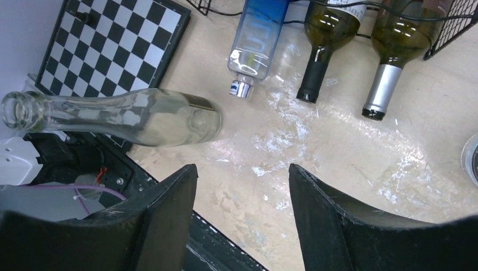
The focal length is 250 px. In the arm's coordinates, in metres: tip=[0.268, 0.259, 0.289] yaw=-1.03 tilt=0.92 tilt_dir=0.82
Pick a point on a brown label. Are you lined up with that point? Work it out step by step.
Brown label: at (196, 101)
Going straight down, the gripper lands at: (297, 164)
Error right in the picture ≈ -0.136 m
Error up in the picture ≈ 0.094 m
Picture right, in the arm's axes = (cos(yaw), sin(yaw)) = (cos(-1.03), sin(-1.03)) = (0.515, -0.857)
Picture up, in the arm's axes = (-sin(yaw), cos(yaw)) = (0.857, 0.515)
Move = error right × picture right + error up × picture up = -0.136 × (0.515, -0.857) + 0.094 × (0.857, 0.515) = (0.011, 0.165) m
Target = tip + move = (0.268, 0.259) + (0.011, 0.165) = (0.279, 0.424) m
Distance to move = √(0.011² + 0.165²) = 0.165 m
Lined up (within 0.02 m)? 0.165 ≥ 0.02, so no
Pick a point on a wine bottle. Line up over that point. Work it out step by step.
Wine bottle: at (332, 23)
Going straight down, the gripper lands at: (297, 164)
Error right in the picture ≈ 0.059 m
Error up in the picture ≈ 0.183 m
Picture right, in the arm's axes = (cos(yaw), sin(yaw)) = (cos(-1.03), sin(-1.03)) = (0.515, -0.857)
Picture up, in the arm's axes = (-sin(yaw), cos(yaw)) = (0.857, 0.515)
Move = error right × picture right + error up × picture up = 0.059 × (0.515, -0.857) + 0.183 × (0.857, 0.515) = (0.187, 0.044) m
Target = tip + move = (0.268, 0.259) + (0.187, 0.044) = (0.455, 0.303) m
Distance to move = √(0.187² + 0.044²) = 0.192 m
Already lined up (within 0.02 m)? 0.192 ≥ 0.02, so no
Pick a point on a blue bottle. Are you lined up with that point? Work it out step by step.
Blue bottle: at (259, 27)
Going straight down, the gripper lands at: (297, 164)
Error right in the picture ≈ -0.042 m
Error up in the picture ≈ 0.202 m
Picture right, in the arm's axes = (cos(yaw), sin(yaw)) = (cos(-1.03), sin(-1.03)) = (0.515, -0.857)
Picture up, in the arm's axes = (-sin(yaw), cos(yaw)) = (0.857, 0.515)
Move = error right × picture right + error up × picture up = -0.042 × (0.515, -0.857) + 0.202 × (0.857, 0.515) = (0.151, 0.140) m
Target = tip + move = (0.268, 0.259) + (0.151, 0.140) = (0.419, 0.399) m
Distance to move = √(0.151² + 0.140²) = 0.206 m
Lined up (within 0.02 m)? 0.206 ≥ 0.02, so no
